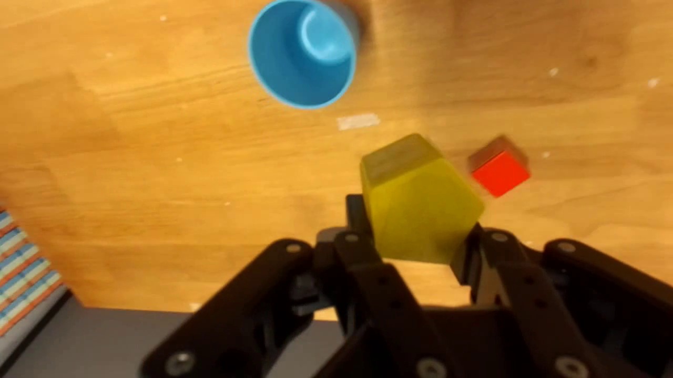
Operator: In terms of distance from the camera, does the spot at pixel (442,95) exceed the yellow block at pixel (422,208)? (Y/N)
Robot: Y
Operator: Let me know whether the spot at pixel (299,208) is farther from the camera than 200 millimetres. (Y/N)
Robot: Y
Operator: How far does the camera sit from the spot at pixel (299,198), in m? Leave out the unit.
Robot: 0.449
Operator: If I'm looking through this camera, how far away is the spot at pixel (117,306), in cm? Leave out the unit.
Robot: 68.9
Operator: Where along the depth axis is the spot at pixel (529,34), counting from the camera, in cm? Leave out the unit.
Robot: 30.2
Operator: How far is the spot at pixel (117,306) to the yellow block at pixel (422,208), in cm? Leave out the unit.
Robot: 72.6
